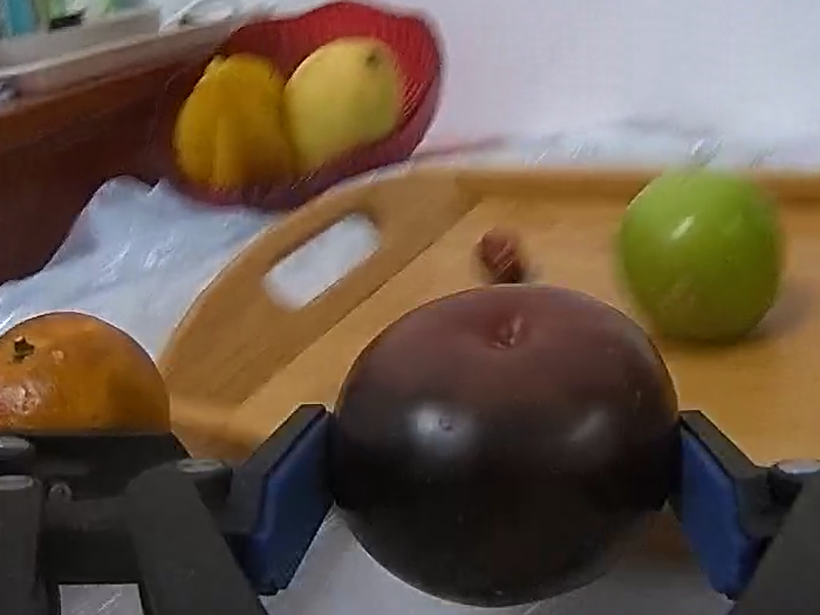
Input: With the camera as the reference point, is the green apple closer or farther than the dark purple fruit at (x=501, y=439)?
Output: farther
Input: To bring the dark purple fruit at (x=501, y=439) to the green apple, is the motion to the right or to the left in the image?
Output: right
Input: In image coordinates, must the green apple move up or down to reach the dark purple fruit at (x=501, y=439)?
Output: down
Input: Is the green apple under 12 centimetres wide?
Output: yes
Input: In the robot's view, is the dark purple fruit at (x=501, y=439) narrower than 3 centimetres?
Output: no
